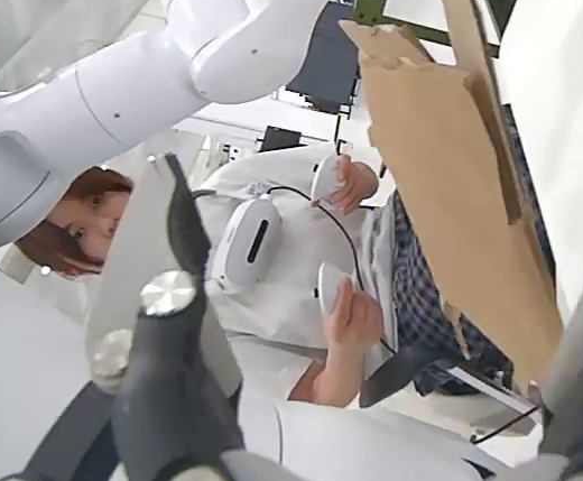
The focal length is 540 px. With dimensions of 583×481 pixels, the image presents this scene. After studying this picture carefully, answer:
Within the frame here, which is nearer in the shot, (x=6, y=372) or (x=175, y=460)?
(x=175, y=460)

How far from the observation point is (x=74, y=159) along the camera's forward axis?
528mm

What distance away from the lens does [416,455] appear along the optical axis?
476 millimetres

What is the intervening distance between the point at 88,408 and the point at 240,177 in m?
0.87

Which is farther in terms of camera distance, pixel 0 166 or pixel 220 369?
pixel 0 166

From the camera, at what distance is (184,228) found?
0.11 metres

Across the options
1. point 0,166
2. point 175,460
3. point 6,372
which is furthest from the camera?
point 0,166

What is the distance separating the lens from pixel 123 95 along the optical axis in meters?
0.47

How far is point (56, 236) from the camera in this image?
0.90 metres

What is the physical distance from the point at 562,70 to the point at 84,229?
2.435 feet

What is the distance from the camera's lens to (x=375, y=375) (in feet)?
2.95

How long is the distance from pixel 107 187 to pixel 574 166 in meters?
0.74

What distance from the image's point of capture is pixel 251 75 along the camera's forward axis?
0.40m

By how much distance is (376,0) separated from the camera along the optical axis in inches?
36.93

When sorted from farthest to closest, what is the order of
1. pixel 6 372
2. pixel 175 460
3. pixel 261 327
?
1. pixel 261 327
2. pixel 6 372
3. pixel 175 460

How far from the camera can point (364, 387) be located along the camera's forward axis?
2.981 ft

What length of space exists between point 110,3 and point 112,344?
21.801ft

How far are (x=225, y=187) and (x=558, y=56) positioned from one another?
617 millimetres

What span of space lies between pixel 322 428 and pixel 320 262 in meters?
0.44

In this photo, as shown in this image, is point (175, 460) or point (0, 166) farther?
point (0, 166)

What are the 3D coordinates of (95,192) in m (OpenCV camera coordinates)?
(-0.307, -0.082, 0.922)

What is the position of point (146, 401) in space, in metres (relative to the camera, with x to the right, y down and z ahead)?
(-0.019, 0.020, 0.079)

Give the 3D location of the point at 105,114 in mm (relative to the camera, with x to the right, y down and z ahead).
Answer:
(-158, -108, 483)
